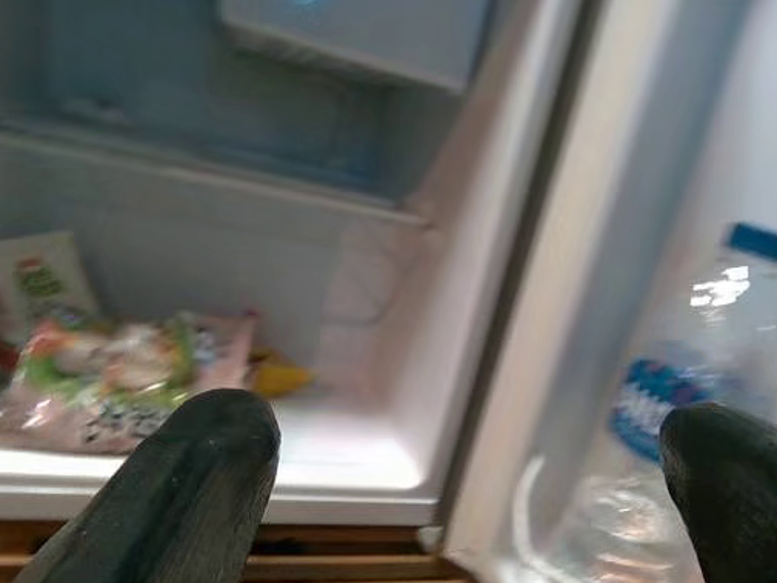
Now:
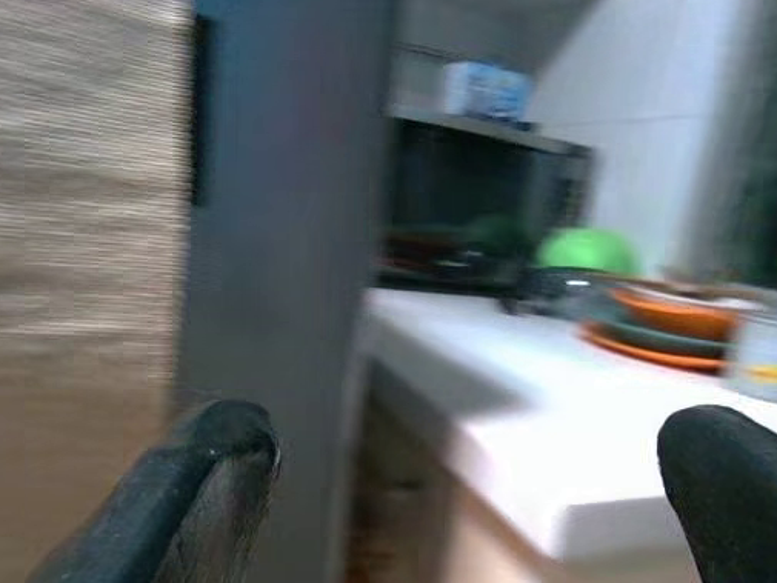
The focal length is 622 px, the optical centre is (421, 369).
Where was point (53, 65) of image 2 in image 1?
out of view
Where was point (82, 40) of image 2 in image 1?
out of view
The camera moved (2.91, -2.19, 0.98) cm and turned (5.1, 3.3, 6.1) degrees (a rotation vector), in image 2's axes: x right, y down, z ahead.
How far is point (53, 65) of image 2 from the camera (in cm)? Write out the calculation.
Same point in image 1: out of view, so can't triangulate
Estimated depth ≈ 20.9 cm
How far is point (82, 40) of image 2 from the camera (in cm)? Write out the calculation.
Same point in image 1: out of view, so can't triangulate
Estimated depth ≈ 21.2 cm
